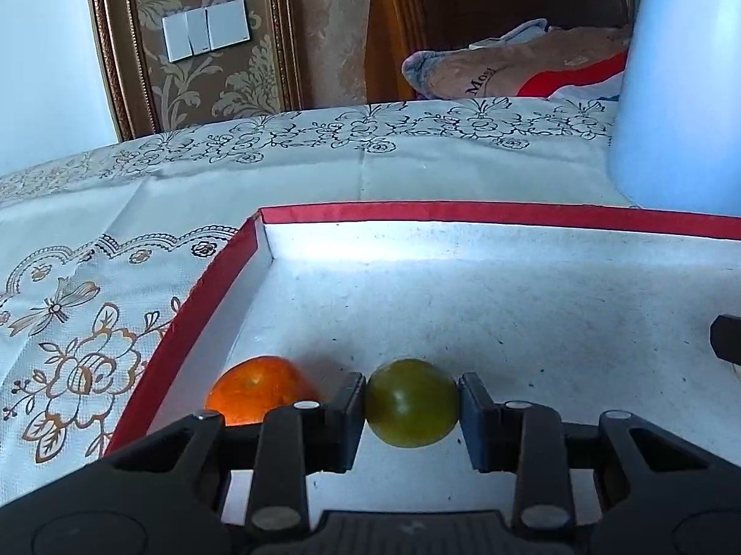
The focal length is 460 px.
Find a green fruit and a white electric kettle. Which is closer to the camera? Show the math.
Green fruit: at (411, 401), depth: about 13.5 cm
White electric kettle: at (714, 105), depth: about 23.9 cm
Depths: 13.5 < 23.9
Closer: green fruit
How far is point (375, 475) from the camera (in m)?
0.155
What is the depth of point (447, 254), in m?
0.246
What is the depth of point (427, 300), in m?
0.226
